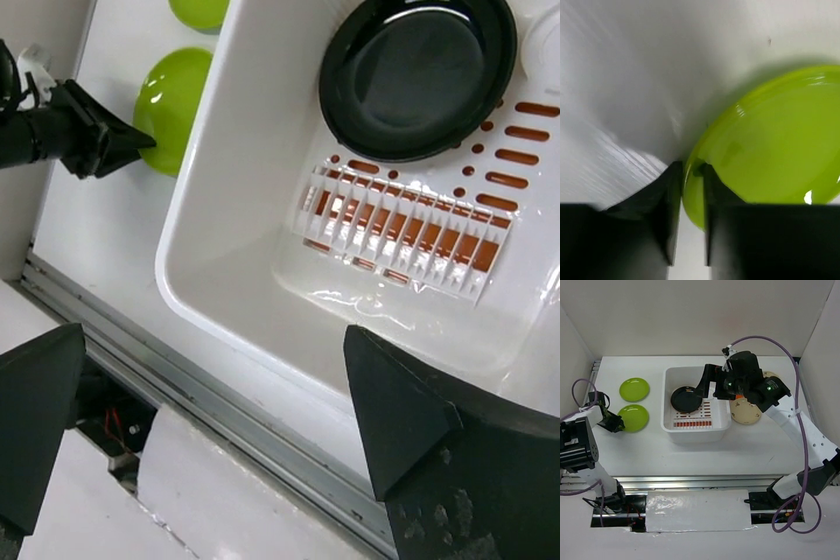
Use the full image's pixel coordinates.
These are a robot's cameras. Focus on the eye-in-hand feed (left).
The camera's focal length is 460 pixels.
Measured against the claw, the glossy black plate @ <416, 70> lies right.
In the gripper's forward direction, the gap from the tips to the glossy black plate @ <416, 70> measures 0.286 m.
